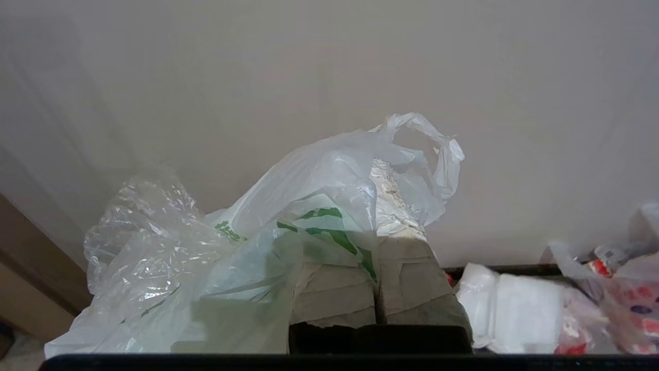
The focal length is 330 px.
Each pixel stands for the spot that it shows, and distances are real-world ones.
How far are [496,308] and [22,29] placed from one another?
101.1 centimetres

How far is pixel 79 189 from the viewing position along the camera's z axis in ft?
2.371

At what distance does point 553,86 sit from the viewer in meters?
0.556

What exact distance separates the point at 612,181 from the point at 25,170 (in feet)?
4.043

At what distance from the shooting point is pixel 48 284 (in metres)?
0.725

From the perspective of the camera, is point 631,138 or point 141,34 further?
point 631,138

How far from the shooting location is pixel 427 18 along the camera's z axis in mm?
483

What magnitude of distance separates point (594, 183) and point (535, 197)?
0.119m

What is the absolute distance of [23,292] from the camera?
2.364ft

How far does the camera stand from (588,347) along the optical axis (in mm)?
762

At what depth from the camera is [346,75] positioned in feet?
1.788

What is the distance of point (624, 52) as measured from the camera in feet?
1.697

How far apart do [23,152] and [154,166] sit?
245 millimetres

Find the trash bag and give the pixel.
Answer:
(309, 186)

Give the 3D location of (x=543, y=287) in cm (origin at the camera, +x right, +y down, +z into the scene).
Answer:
(49.7, 23.5, 77.1)

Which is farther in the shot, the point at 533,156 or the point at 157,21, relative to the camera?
the point at 533,156

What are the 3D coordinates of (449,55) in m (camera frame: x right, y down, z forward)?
(0.188, -0.206, 0.522)

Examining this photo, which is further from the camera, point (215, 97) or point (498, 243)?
point (498, 243)
